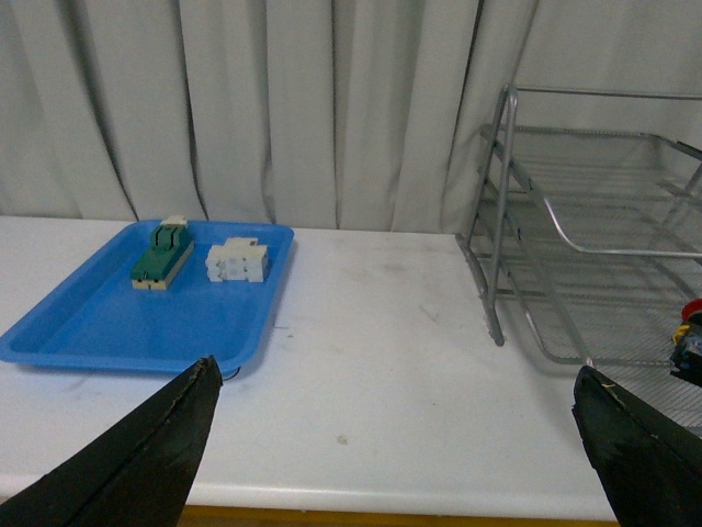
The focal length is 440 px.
**Is the white worktop near (373,363) farther from the camera than the white block near (238,262), or is it the other way around?**
The white block is the farther one.

**Please estimate how far the white worktop near (373,363) lies from the green switch near (159,256). (in mm)**
I get 338 mm.

**If I'm looking through this camera, how far away is the spot at (460,118), in mm?**
Roughly 631 mm from the viewpoint.

**Judge whether the green switch near (159,256) lies more than 1000 mm away from the camera.**
No.

**Estimate the distance that separates the spot at (206,506) and the white block near (238,262). (in mm)**
Roughly 316 mm in a straight line.

**How do the spot at (320,451) and the spot at (69,221) compare, which is closer to the camera?**
The spot at (320,451).

**How far does the camera sit from the spot at (378,482), in mm?**
359 mm from the camera.

**The spot at (272,428) and the spot at (224,358): which of them is farther from the lens?**
I think the spot at (224,358).

